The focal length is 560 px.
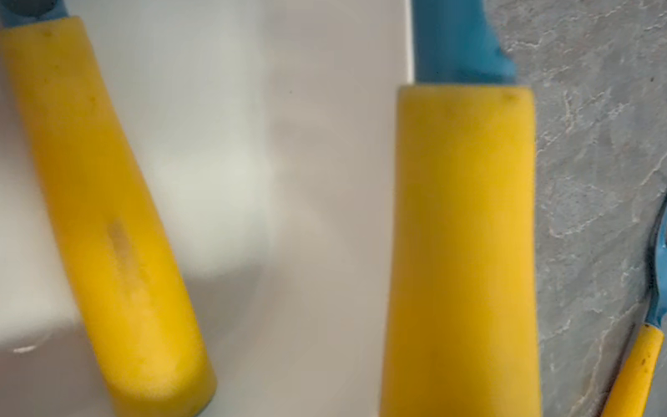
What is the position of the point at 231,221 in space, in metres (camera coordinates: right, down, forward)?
(-0.030, 0.003, 0.189)

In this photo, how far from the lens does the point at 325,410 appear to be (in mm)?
160

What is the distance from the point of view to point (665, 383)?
0.435 meters

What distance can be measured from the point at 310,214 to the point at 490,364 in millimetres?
116

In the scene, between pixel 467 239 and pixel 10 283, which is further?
pixel 10 283

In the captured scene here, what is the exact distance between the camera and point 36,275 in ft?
0.538

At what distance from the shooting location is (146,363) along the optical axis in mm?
157

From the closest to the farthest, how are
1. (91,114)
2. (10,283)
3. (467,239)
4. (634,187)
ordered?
(467,239), (91,114), (10,283), (634,187)

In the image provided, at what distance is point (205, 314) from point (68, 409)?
0.040 meters

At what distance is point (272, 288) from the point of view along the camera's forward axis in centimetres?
19.6

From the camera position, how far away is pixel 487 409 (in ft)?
0.217

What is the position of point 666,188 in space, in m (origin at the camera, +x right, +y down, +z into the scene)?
(0.245, -0.013, 0.379)

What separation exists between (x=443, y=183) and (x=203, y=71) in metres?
0.125

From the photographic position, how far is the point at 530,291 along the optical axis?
0.226ft

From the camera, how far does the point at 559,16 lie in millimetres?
267

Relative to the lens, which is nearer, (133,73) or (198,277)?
(133,73)

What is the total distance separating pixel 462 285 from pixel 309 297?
0.118 metres

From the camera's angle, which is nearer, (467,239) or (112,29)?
(467,239)

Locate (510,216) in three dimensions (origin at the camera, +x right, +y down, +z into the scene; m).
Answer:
(0.022, 0.001, 0.066)

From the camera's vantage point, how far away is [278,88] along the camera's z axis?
176 millimetres

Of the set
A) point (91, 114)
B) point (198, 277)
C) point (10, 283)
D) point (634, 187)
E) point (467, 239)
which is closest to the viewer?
point (467, 239)

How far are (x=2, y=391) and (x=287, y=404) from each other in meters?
0.070

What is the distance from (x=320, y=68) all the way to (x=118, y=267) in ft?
0.226
